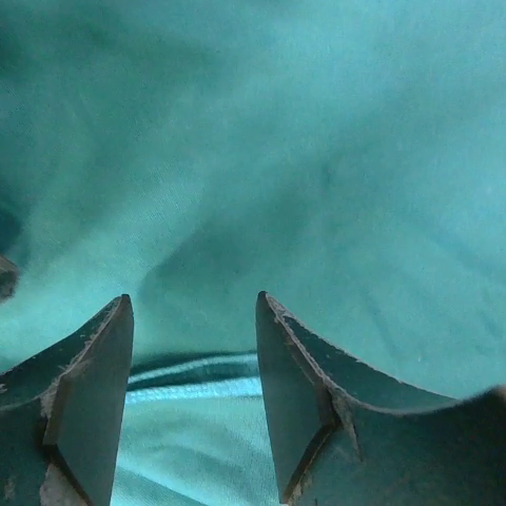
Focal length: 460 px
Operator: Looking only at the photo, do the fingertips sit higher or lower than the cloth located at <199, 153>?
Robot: Lower.
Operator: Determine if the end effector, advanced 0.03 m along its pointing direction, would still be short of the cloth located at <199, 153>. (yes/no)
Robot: Yes.
